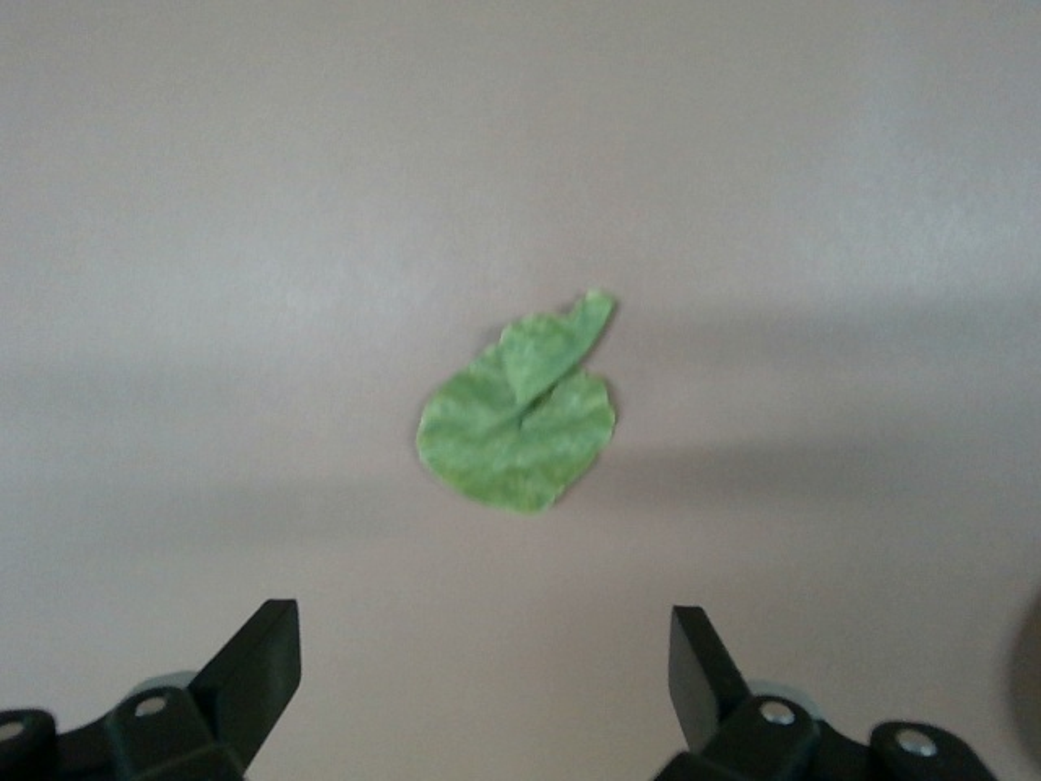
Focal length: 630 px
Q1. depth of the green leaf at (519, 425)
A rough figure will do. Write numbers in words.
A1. Thirty-eight centimetres

